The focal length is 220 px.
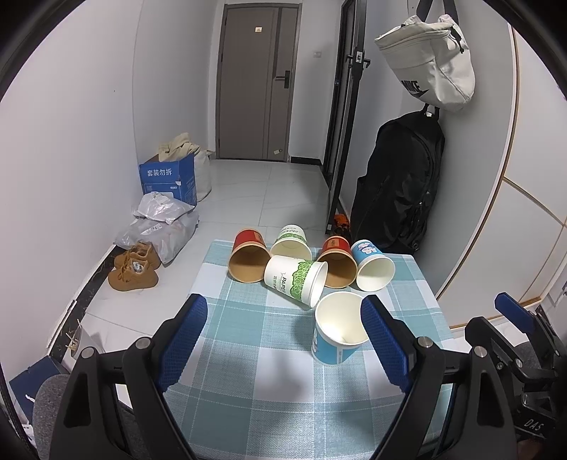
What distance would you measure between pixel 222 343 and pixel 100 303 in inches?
33.14

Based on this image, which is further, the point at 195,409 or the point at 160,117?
the point at 160,117

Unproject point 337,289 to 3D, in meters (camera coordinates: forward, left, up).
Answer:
(0.352, -0.092, -0.082)

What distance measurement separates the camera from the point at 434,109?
399 millimetres

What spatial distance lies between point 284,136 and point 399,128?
2.022 metres

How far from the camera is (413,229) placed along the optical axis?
0.491 meters

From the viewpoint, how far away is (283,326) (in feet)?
0.939

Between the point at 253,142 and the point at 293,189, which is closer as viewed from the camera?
the point at 293,189

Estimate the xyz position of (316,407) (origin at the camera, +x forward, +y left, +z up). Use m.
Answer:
(0.192, -0.039, -0.188)

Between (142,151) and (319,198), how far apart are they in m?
1.308

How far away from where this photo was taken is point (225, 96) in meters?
1.965

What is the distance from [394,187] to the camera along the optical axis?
1.562ft

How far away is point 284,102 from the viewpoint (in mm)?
2016

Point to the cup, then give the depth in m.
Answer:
[337, 327], 0.233 m

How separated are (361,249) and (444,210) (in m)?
0.298

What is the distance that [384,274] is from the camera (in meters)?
0.349

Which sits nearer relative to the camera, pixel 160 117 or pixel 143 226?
pixel 143 226

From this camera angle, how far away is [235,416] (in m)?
0.175
